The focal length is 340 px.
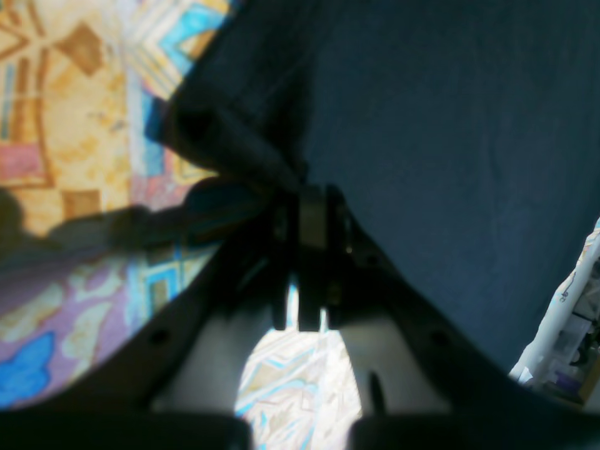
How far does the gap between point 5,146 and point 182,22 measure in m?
0.044

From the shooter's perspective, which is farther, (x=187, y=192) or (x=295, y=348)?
(x=295, y=348)

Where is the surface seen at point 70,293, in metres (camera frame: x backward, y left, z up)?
(-0.083, 0.055, -0.017)

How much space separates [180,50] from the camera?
80 mm

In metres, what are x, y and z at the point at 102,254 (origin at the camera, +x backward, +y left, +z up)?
(-0.084, 0.049, -0.007)

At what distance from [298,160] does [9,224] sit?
0.075m

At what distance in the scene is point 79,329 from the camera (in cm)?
8.7

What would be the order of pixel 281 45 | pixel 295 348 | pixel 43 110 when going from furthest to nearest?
pixel 295 348 → pixel 281 45 → pixel 43 110

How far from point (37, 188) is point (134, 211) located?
0.066ft

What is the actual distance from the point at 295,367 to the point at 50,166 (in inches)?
5.07

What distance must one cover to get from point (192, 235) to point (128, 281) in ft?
0.068

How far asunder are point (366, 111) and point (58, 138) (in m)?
0.095

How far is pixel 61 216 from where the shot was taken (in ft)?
0.247

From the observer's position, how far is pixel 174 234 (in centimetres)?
9.6

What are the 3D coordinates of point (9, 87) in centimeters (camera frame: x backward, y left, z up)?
(-6.2, 5.2, 2.5)

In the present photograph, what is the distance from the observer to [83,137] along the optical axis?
0.072 metres

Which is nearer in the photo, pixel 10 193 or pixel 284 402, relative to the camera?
pixel 10 193

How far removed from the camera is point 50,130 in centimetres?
6.8

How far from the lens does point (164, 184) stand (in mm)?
89

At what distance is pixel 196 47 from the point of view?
8.2 cm

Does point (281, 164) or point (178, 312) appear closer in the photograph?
point (178, 312)

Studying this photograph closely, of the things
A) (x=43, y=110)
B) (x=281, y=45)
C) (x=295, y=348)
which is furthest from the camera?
(x=295, y=348)

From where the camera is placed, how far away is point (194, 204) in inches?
3.78
